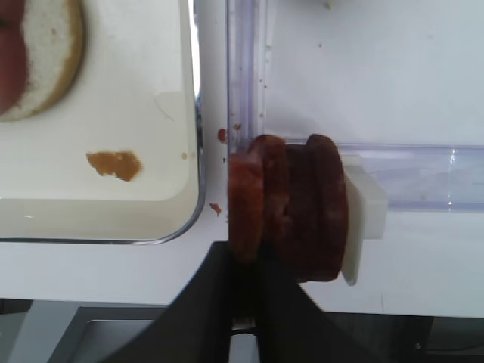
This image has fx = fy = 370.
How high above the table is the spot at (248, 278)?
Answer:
79 mm
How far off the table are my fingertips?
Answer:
73 mm
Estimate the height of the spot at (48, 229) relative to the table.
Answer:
19 mm
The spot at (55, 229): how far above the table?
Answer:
19 mm
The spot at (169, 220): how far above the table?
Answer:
16 mm
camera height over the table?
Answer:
170 mm
